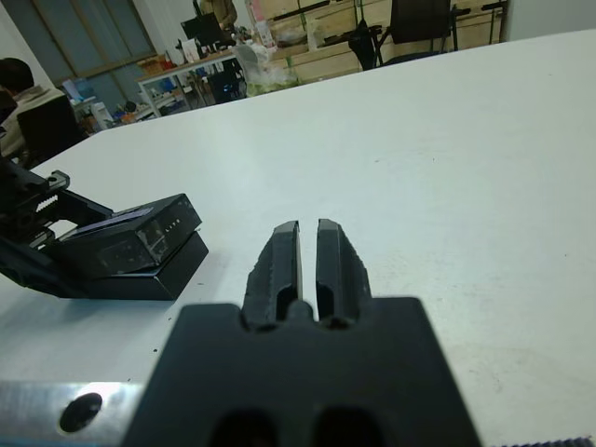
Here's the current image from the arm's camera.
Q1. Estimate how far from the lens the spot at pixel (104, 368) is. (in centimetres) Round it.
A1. approx. 15 centimetres

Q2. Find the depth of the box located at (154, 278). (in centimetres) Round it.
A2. approx. 17 centimetres

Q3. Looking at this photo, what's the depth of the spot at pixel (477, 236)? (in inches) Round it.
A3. approx. 6 inches

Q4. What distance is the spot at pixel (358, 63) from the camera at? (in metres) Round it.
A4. approx. 2.27 metres

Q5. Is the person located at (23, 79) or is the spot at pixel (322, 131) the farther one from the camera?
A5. the person located at (23, 79)

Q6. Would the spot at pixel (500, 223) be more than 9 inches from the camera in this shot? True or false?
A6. false

